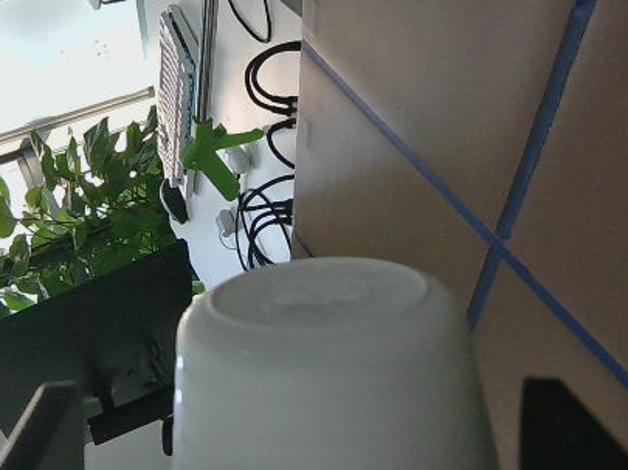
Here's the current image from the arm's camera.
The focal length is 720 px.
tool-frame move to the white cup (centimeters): 0.3 to the right, 1.8 up, 3.6 back
